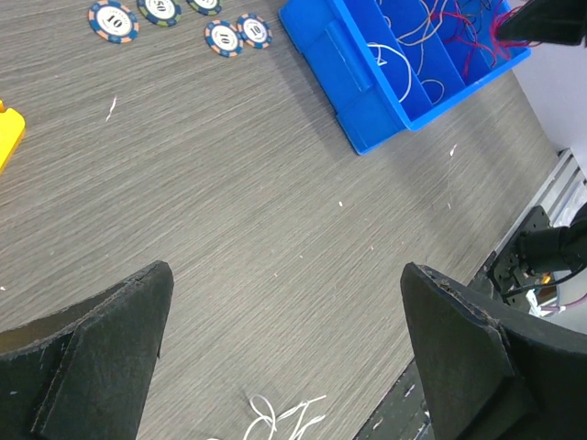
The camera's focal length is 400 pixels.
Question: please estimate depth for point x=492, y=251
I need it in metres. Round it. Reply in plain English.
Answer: It's roughly 0.56 meters from the lens.

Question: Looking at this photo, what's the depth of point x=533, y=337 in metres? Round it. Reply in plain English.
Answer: Around 0.07 meters.

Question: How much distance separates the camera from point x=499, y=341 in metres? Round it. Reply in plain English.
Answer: 0.08 meters, roughly.

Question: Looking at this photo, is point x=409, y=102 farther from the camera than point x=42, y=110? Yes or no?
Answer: Yes

